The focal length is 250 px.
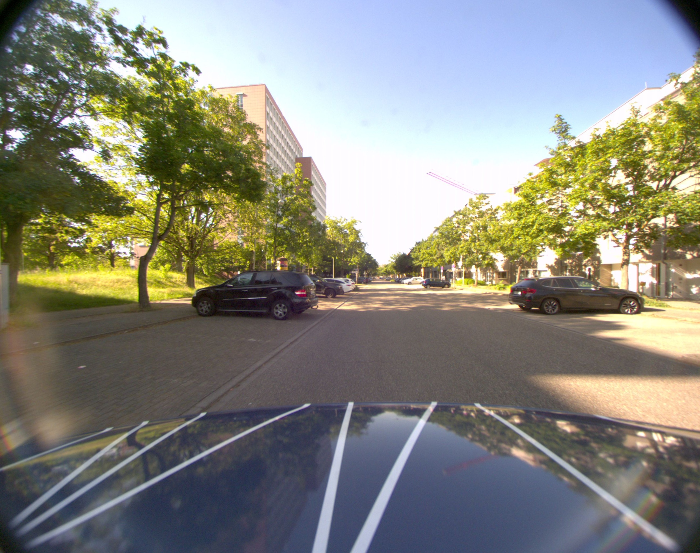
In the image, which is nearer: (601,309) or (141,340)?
(141,340)

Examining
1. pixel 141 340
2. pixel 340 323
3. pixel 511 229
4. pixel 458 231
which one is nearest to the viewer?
pixel 141 340

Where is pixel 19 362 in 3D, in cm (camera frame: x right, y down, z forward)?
(-610, 153, 452)

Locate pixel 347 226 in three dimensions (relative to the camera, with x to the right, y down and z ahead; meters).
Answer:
(-0.40, -6.08, 28.32)

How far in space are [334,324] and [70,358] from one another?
6290 mm

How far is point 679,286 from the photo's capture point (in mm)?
15111

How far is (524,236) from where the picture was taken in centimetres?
1684

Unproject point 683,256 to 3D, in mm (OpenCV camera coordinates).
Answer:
(19522, -1303, 14431)

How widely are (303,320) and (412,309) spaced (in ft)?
18.9

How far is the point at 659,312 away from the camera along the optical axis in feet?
33.0

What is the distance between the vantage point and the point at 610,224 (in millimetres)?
13354

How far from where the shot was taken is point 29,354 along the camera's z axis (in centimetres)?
476

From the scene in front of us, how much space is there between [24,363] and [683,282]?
2845 cm

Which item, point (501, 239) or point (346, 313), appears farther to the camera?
point (501, 239)

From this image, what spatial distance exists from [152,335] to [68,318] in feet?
15.6

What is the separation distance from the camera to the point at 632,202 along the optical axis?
1006 cm

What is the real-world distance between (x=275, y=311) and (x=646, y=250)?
65.4 ft

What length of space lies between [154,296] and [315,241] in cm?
1157

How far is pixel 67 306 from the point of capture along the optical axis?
10.2 meters

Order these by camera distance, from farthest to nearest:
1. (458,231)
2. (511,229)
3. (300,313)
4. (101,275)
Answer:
(458,231) > (511,229) > (101,275) > (300,313)

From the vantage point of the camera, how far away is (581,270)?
21.8 meters

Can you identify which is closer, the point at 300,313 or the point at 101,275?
the point at 300,313

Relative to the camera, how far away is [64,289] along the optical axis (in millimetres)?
13279
